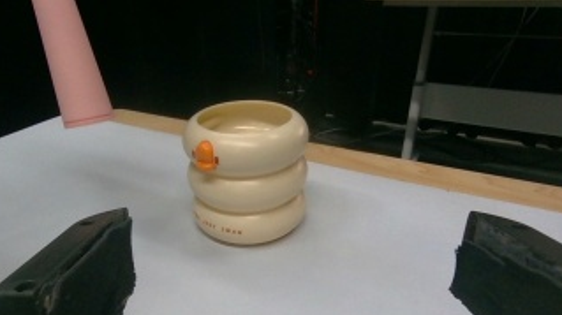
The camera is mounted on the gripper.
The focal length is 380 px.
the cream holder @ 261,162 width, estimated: 9.4 centimetres
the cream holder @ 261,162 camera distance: 28.2 centimetres
